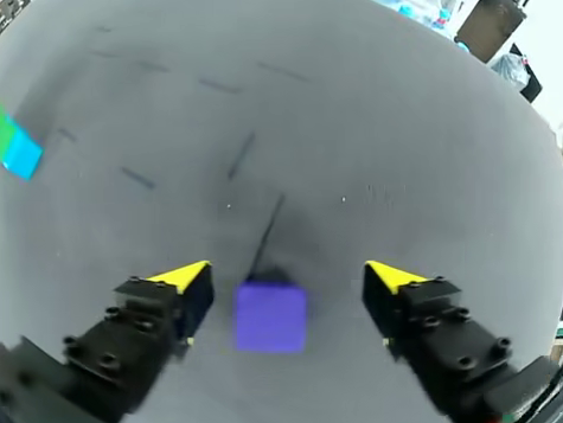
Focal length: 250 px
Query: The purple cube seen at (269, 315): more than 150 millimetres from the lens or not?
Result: no
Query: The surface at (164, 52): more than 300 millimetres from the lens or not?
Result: no
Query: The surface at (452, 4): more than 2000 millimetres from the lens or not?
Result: no
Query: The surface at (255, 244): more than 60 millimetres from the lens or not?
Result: yes
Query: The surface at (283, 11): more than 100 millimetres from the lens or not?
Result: yes
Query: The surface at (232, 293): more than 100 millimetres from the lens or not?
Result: yes
